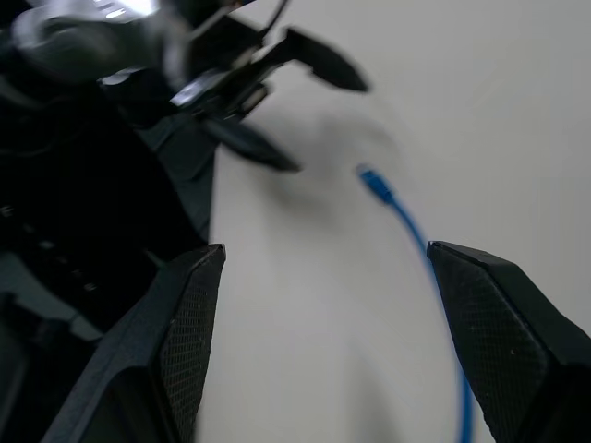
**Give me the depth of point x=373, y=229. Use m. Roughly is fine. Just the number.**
0.23

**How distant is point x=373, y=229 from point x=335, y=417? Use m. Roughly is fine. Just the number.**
0.11

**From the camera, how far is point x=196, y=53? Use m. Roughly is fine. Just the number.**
0.21

